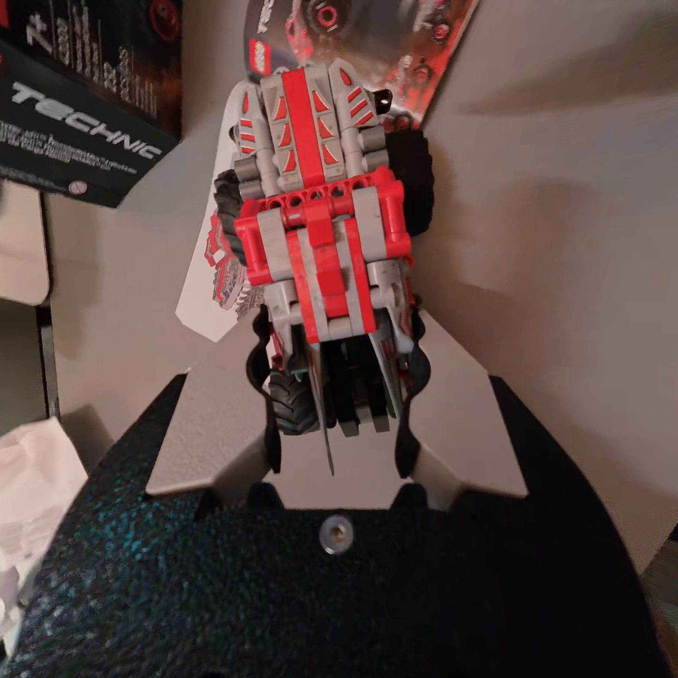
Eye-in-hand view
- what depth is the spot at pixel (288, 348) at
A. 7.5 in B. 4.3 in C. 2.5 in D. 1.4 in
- B
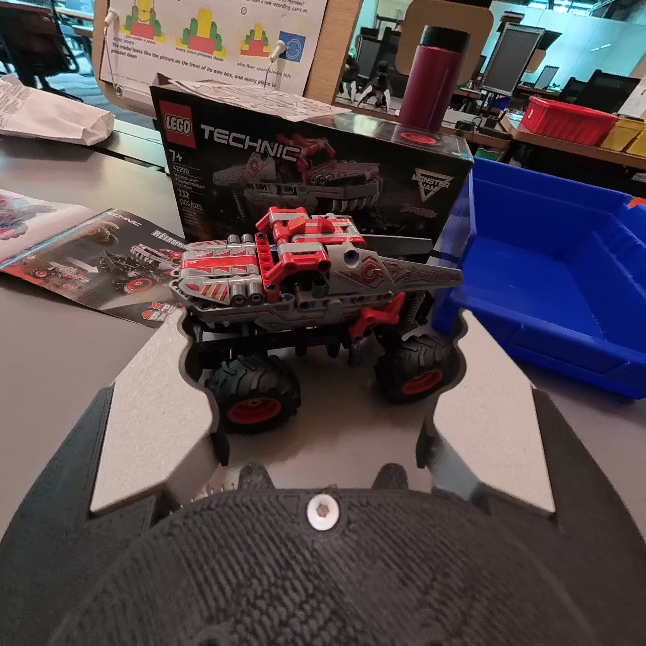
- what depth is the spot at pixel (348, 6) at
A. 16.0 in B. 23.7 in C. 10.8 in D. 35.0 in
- C
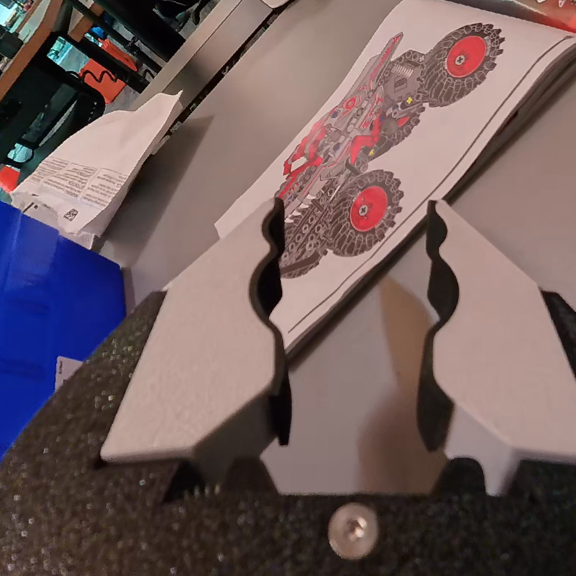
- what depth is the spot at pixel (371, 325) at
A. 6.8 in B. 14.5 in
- A
